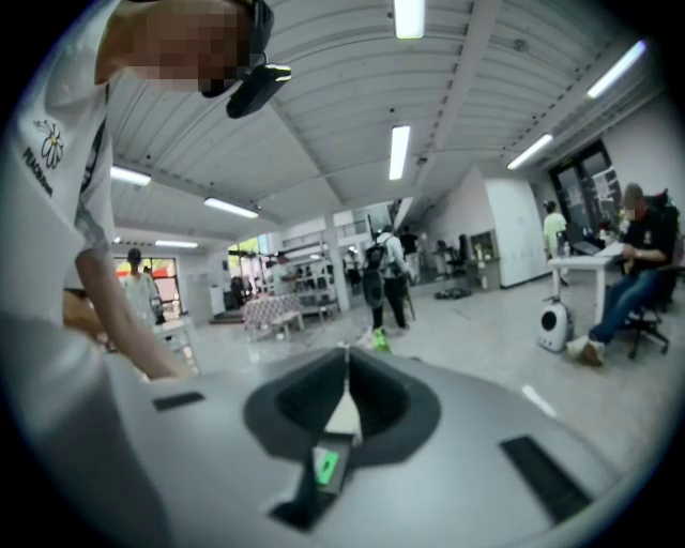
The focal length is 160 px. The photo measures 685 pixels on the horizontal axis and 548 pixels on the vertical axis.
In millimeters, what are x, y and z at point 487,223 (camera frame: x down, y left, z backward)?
(-1021, -3172, -2878)

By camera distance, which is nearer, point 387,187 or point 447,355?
point 447,355

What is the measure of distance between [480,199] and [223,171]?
5131 mm

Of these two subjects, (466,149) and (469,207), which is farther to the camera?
(469,207)

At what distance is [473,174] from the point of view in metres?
2.83

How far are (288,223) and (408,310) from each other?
155.82 inches

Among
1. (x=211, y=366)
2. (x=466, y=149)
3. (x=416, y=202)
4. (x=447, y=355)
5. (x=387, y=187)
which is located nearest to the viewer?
(x=447, y=355)

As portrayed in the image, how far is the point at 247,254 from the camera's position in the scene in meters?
5.26

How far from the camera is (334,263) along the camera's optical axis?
426.5cm

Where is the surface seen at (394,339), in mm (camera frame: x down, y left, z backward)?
(993, -659, -2077)

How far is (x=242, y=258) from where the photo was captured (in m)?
5.24

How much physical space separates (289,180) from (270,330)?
3.22 m

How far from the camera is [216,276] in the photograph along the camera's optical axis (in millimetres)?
5389

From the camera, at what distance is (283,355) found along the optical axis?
214.7 cm

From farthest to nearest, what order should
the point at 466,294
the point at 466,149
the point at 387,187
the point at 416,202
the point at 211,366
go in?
the point at 416,202 > the point at 387,187 > the point at 466,294 > the point at 466,149 > the point at 211,366

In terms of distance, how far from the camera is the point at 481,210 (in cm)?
298.2

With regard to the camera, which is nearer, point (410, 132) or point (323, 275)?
point (410, 132)

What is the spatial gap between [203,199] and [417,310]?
4.56 m

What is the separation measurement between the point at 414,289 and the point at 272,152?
4099mm

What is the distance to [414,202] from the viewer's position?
173.35 inches

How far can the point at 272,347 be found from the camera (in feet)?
8.13

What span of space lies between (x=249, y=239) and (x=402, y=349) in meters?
5.17

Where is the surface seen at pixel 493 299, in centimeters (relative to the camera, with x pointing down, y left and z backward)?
(59.5, -283.3, -243.5)
